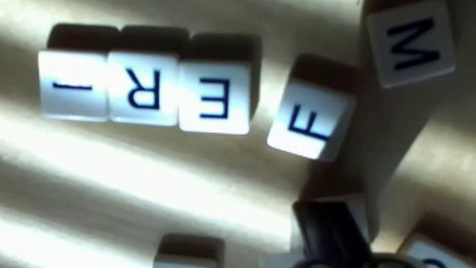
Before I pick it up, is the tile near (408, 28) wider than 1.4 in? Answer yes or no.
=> No
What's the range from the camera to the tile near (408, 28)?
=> 6 in
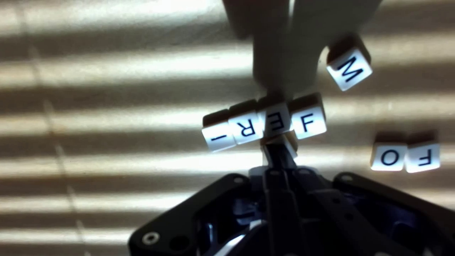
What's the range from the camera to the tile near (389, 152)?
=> 6 in
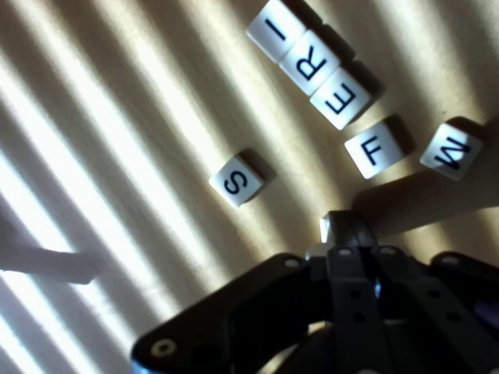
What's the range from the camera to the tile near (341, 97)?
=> 6 in
